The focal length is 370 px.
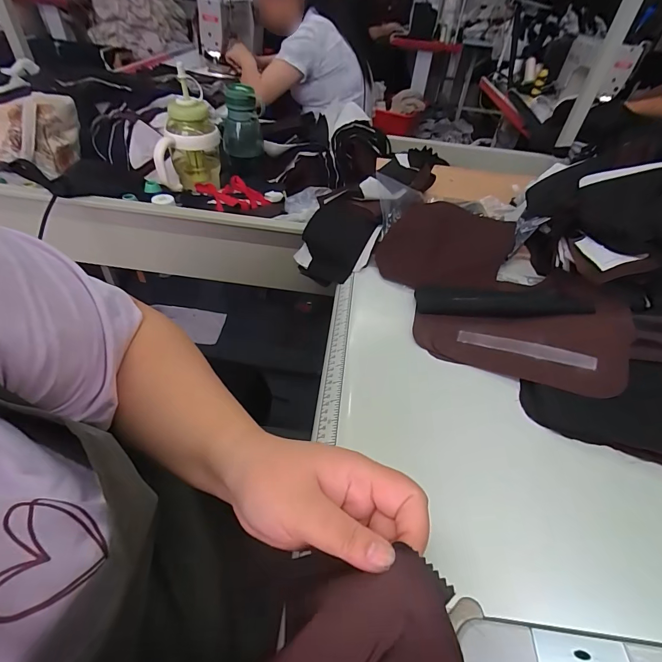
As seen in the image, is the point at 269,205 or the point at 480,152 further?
the point at 480,152

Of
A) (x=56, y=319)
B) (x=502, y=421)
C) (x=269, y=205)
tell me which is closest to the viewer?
(x=56, y=319)

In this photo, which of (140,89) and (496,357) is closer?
(496,357)

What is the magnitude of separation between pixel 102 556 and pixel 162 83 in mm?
1217

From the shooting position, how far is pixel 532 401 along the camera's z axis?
40.6 cm

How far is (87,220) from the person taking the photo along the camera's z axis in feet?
2.187

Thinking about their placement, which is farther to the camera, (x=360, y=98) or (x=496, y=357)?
(x=360, y=98)

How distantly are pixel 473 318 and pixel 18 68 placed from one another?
120.7 centimetres

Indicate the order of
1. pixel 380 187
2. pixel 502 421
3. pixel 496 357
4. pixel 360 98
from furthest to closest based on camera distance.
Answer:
pixel 360 98, pixel 380 187, pixel 496 357, pixel 502 421

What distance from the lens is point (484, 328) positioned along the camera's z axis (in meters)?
0.471

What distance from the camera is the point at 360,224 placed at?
58.7 cm

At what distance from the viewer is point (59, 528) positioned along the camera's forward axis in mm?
177

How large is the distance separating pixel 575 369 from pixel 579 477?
0.116 meters

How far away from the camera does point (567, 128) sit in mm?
985

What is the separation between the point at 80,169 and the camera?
2.241 feet

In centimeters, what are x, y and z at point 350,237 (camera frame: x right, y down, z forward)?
(3.1, -14.6, 58.4)

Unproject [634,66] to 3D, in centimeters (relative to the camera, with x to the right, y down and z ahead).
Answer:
(105.7, -91.9, 129.2)

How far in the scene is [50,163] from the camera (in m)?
0.714

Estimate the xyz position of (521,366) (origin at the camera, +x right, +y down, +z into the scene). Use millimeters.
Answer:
(219, 41, 428)

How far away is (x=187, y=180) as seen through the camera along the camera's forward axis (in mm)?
808

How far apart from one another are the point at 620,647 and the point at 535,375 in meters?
0.236

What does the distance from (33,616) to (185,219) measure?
0.597 m

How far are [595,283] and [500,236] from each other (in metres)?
0.163
